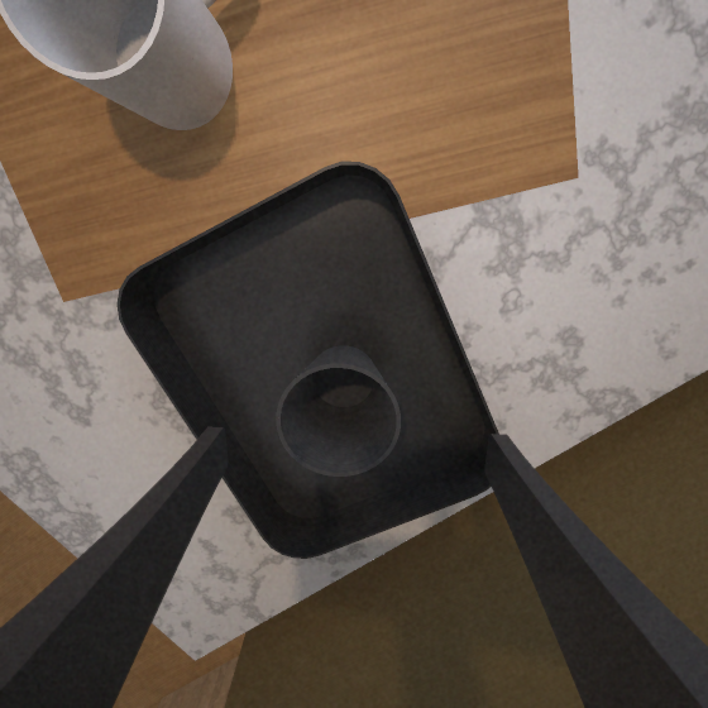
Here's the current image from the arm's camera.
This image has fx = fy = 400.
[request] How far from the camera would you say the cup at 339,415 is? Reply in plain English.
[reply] The estimated depth of the cup at 339,415 from the camera is 0.339 m.
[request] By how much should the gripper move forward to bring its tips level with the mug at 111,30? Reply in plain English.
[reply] The approach depth from the fingertips to the mug at 111,30 is about 0.189 m.
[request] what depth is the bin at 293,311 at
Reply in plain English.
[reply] The camera is separated from the bin at 293,311 by 0.330 m.
